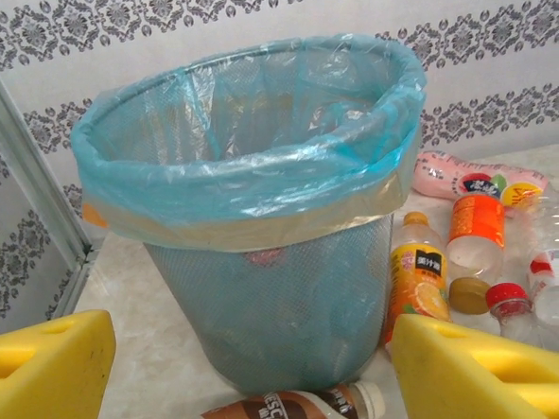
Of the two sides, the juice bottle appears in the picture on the right.
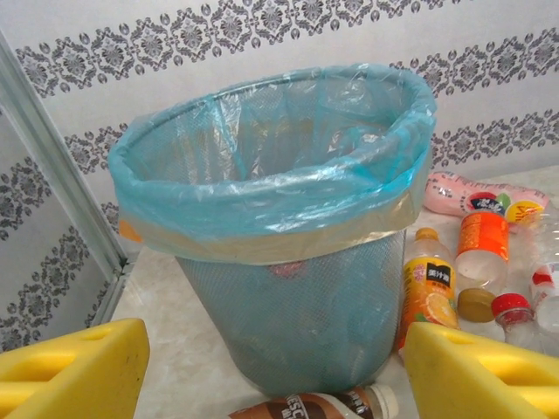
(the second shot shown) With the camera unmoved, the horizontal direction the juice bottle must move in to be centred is left.
